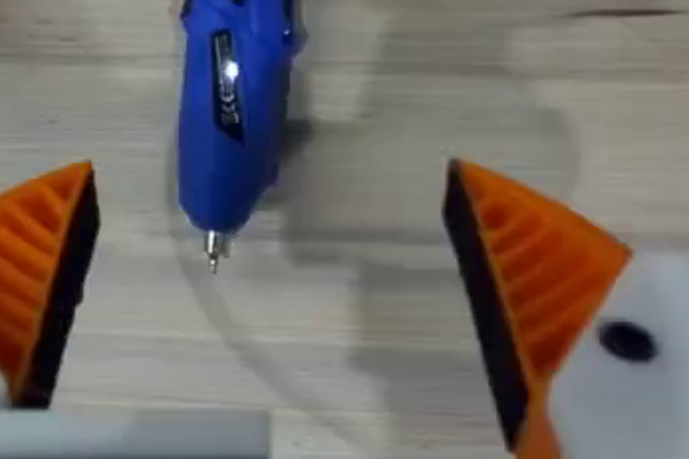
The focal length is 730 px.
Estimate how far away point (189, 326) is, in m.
0.393
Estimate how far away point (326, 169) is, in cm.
37.7
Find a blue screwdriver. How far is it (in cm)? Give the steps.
Location: (241, 18)
Edge pixels: (182, 28), (297, 33)
Span in the image = sqrt((297 - 182)^2 + (33 - 28)^2) = 115 px
Real span: about 5.3 cm
Distance = focal length * real span / span in the image = 730 * 5.3 / 115 = 33.6 cm
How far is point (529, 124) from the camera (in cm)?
36.8
